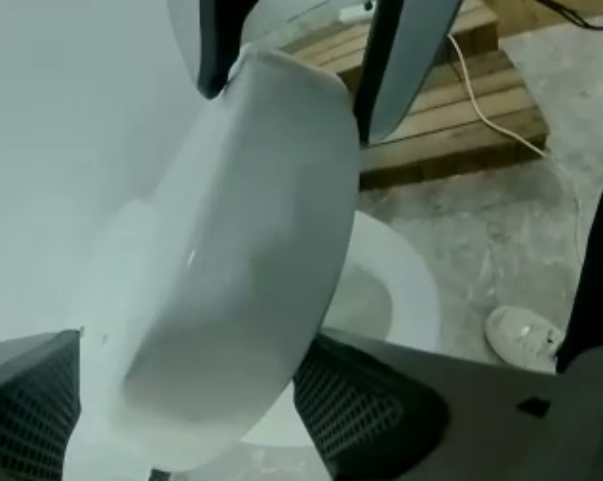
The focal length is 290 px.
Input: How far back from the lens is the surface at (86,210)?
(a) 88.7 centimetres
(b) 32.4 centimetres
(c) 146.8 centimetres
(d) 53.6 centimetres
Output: (d)
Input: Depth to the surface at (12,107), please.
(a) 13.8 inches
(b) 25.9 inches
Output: (a)
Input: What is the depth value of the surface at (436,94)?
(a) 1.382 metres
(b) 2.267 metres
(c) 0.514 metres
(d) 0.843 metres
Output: (d)
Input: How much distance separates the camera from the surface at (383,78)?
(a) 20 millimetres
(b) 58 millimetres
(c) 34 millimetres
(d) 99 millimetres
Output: (d)
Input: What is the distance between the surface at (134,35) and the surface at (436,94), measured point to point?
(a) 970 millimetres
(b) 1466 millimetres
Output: (a)
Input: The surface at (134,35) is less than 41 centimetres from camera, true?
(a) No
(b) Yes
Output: (a)
